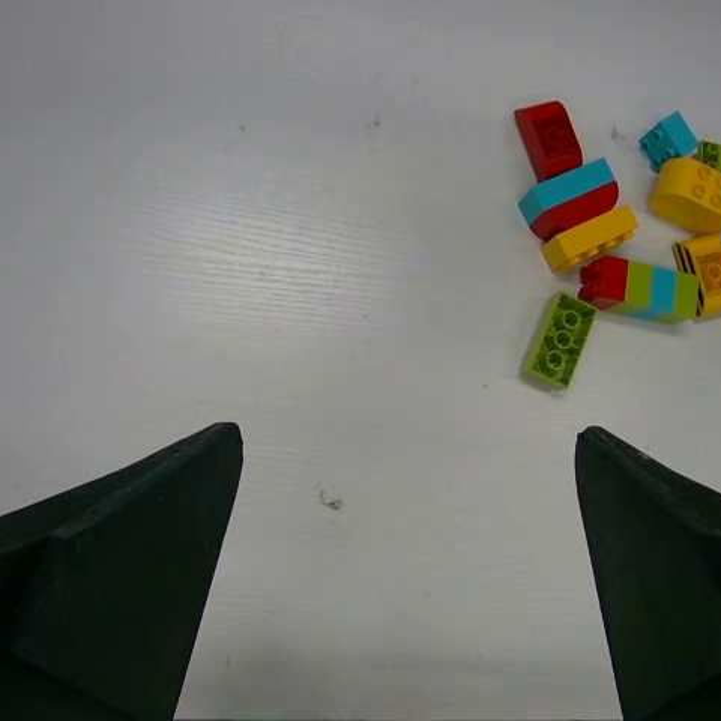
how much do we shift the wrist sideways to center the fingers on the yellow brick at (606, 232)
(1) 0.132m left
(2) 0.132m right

2

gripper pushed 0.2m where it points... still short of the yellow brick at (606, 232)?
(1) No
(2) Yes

2

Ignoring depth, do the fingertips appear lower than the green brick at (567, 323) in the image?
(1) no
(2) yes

2

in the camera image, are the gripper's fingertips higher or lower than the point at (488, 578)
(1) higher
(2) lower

1

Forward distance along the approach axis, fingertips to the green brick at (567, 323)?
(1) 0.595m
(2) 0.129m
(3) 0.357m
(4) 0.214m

4

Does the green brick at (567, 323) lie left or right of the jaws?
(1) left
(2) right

2

